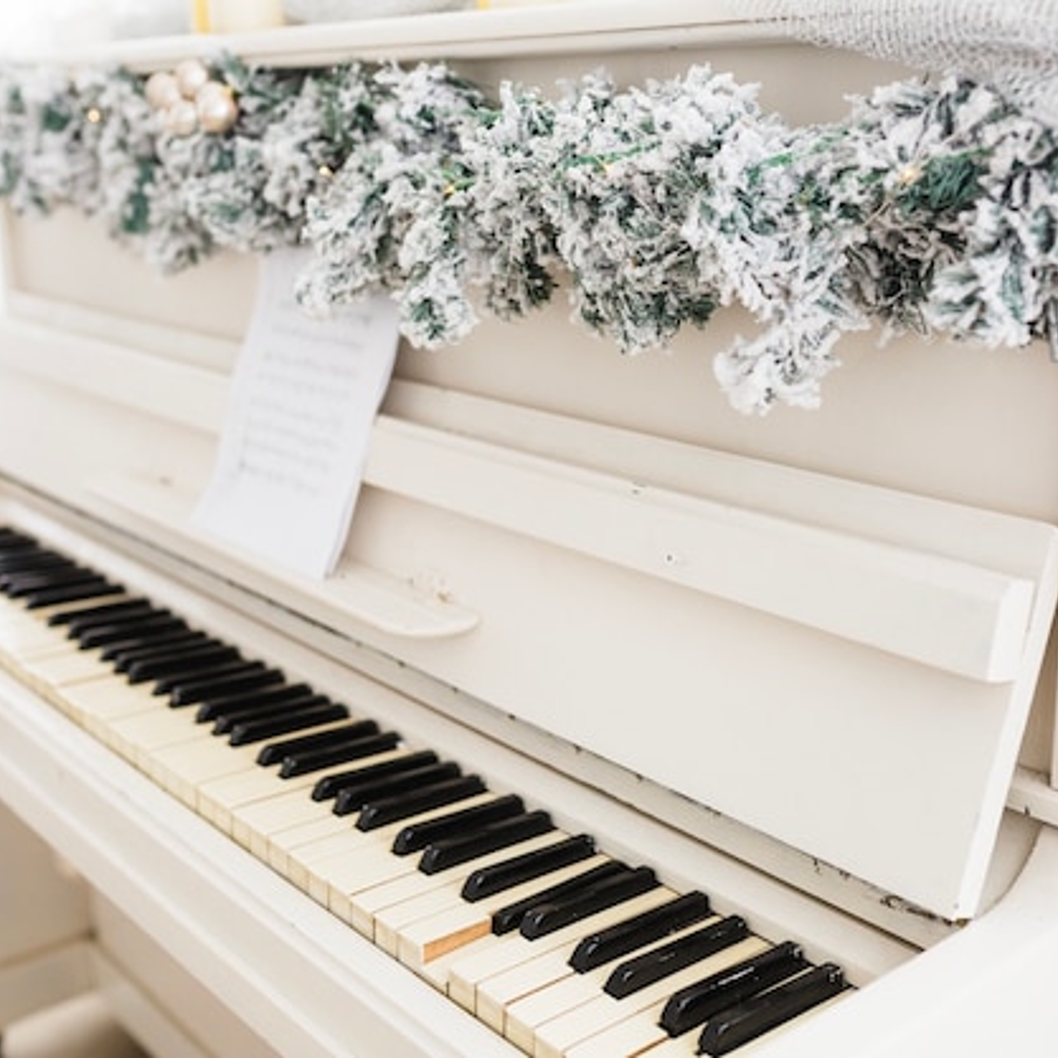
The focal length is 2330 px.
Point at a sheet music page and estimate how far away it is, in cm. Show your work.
Location: (298, 424)
Endpoints: (270, 559), (303, 252)
Apparent span = sqrt((303 - 270)**2 + (559 - 252)**2) = 309 px
True span ~ 24.5 cm
Distance from the camera = focal length * true span / apparent span = 2330 * 24.5 / 309 = 184.7 cm
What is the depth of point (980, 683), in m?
1.355
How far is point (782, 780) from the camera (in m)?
1.447
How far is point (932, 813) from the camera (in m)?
1.369
